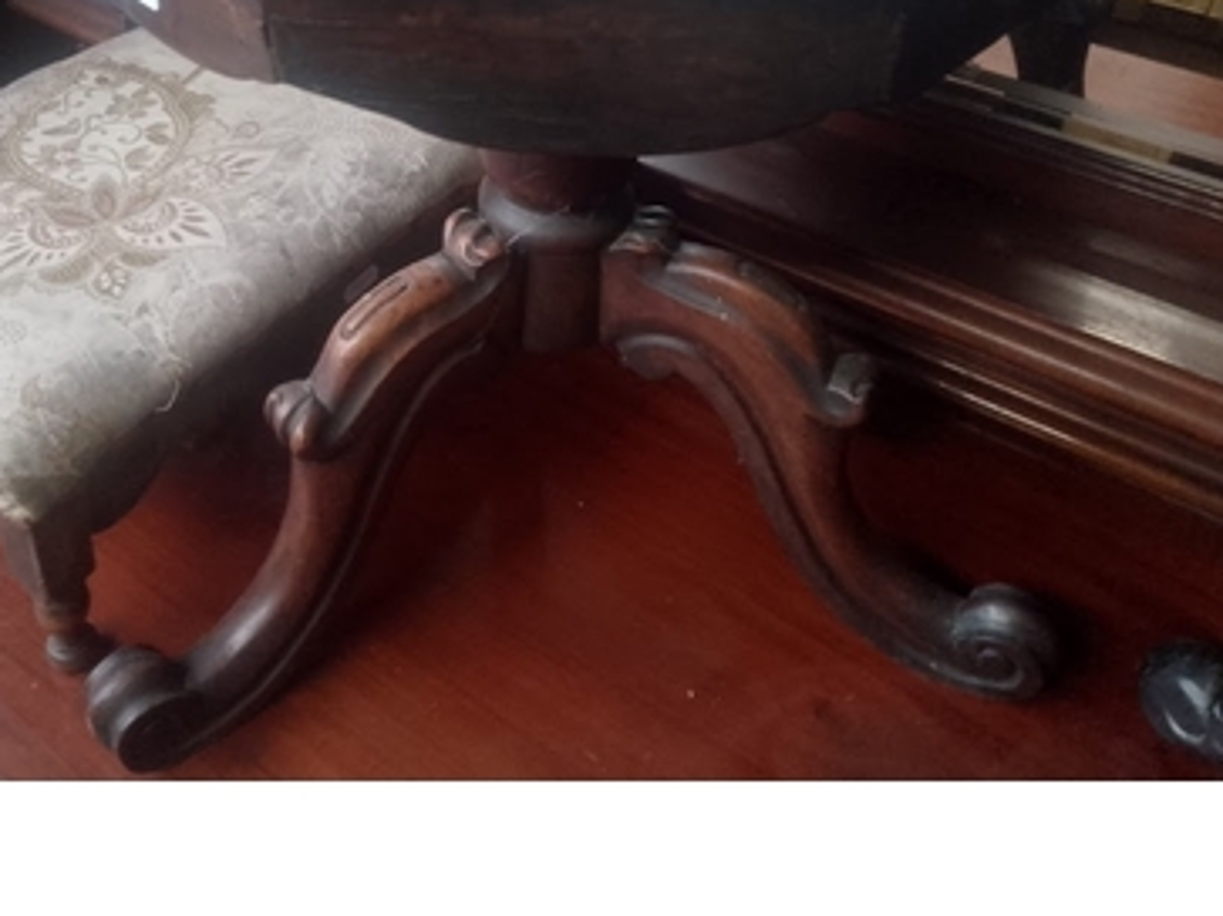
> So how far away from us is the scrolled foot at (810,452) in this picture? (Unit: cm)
around 84.2 cm
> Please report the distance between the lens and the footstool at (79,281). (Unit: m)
around 0.827 m
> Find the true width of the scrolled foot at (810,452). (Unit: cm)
around 6.4 cm
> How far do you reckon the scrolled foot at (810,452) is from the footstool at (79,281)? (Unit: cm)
around 29.5 cm
